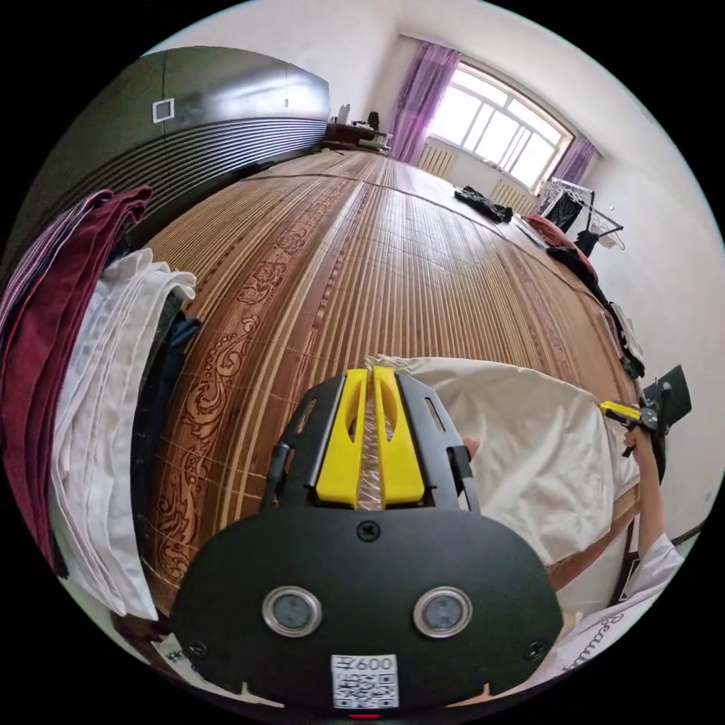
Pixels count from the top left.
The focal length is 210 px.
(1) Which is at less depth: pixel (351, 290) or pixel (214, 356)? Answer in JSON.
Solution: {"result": "pixel (214, 356)"}
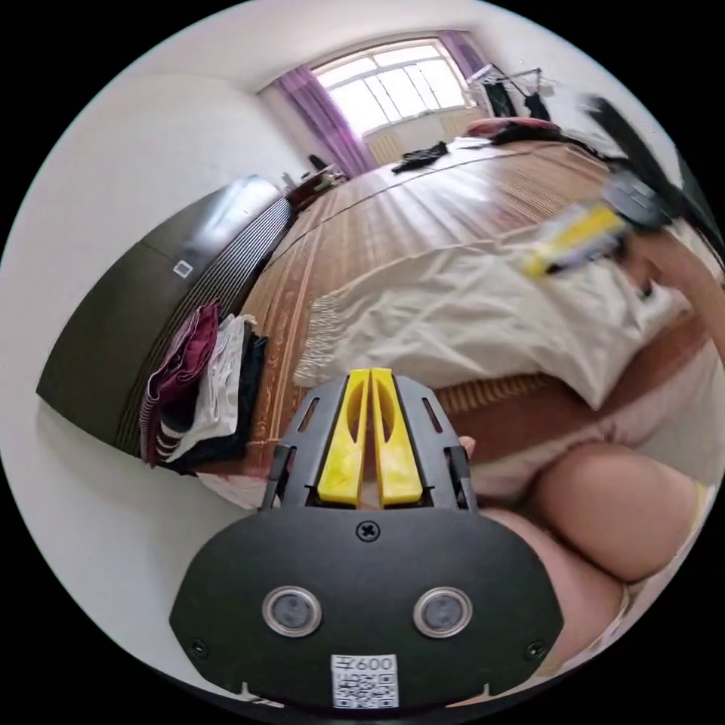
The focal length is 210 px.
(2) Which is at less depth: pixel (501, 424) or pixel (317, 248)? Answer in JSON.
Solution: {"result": "pixel (501, 424)"}
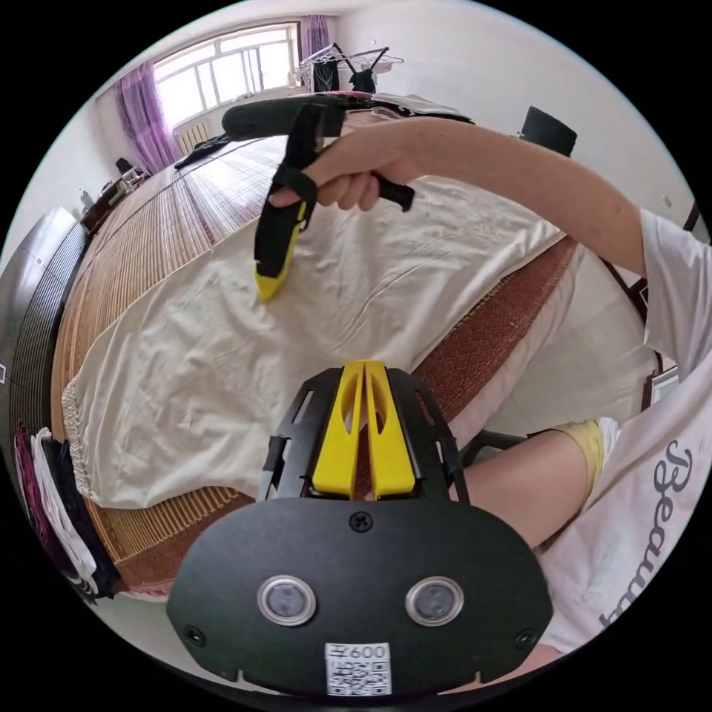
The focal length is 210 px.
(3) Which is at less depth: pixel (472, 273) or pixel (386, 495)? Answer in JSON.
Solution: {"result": "pixel (386, 495)"}
